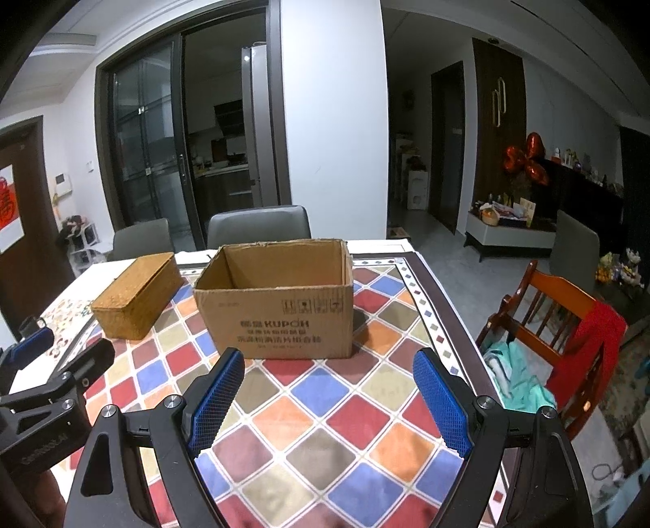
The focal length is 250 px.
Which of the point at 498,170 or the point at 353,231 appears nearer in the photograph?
the point at 353,231

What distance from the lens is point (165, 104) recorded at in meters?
1.151

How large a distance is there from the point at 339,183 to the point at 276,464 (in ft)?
4.714

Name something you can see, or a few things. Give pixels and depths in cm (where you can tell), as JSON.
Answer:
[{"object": "open-topped cardboard box", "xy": [280, 305], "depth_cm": 33.6}, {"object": "woven basket", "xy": [135, 291], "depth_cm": 44.0}, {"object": "wooden chair", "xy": [563, 296]}]

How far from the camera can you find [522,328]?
21.32 inches

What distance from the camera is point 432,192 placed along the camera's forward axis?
10.656 feet

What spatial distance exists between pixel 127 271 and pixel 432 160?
3.600 metres

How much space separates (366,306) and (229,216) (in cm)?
60.0

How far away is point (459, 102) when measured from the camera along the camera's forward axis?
2.036 m

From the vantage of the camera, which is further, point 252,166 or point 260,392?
point 252,166

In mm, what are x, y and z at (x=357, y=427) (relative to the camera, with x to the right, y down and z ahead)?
(39, 200, 298)

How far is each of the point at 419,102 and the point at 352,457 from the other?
4079 millimetres

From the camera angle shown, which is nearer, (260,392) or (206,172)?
(260,392)

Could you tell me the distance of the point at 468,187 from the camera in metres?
2.225

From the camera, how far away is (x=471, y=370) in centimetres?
35.3

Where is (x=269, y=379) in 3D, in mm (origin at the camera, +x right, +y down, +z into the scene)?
(-95, 159, 373)

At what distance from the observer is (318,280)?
48.7 cm

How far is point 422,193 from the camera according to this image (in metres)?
3.377
